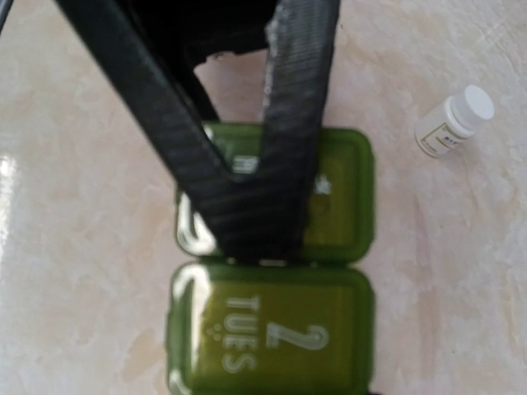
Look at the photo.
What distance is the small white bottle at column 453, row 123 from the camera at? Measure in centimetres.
About 28.1 cm from the camera.
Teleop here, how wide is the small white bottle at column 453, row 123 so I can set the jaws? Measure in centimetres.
Around 3.1 cm across.
